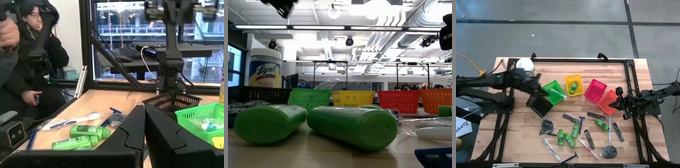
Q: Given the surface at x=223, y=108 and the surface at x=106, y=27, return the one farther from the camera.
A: the surface at x=106, y=27
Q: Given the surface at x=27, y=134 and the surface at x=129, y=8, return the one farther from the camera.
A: the surface at x=129, y=8
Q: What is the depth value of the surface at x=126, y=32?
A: approx. 11.6 feet
